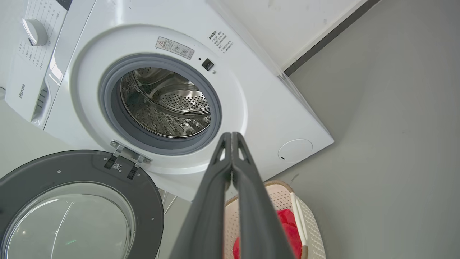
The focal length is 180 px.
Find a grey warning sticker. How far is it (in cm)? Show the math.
Position in the image: (166, 44)
Opposite edges: (157, 41), (192, 54)
Apparent size = √((192 − 157)² + (54 − 41)²) = 37 px
True size ≈ 8.0 cm
Distance = focal length × true size ÷ apparent size = 180 × 8.0 ÷ 37 = 38.9 cm
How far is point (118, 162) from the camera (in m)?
0.561
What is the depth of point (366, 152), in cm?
50.5
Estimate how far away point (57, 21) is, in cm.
35.1
